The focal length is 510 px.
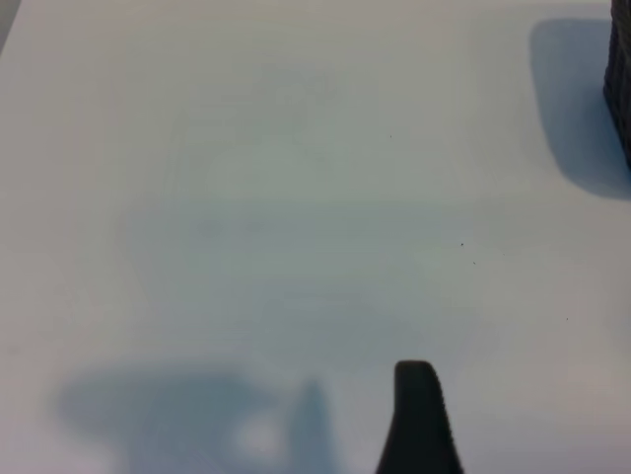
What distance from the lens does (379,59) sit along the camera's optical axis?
1.217ft

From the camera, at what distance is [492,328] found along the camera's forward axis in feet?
0.884

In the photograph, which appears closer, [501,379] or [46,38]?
[501,379]

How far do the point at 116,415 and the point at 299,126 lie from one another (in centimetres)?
20.0

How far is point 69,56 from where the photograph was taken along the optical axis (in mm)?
374

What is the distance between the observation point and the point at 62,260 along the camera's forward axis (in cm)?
29.0

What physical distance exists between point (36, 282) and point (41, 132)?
0.363ft

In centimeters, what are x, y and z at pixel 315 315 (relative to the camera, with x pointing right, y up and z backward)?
(-0.4, -4.9, -27.3)

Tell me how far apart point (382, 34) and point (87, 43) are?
0.720 ft

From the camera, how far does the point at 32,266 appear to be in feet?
0.946

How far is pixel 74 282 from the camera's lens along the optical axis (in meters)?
0.283

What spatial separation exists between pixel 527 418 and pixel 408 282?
87 millimetres

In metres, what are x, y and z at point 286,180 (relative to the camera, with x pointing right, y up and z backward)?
(-0.022, 0.027, -0.317)

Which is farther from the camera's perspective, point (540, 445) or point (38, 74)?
point (38, 74)

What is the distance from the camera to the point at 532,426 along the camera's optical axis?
0.245 metres

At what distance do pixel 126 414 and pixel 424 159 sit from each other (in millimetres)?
222

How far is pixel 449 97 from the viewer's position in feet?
1.157

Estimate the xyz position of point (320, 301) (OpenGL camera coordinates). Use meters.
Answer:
(0.000, -0.042, -0.277)

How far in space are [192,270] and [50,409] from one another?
0.095m

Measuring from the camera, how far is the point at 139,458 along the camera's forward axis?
23.8 cm
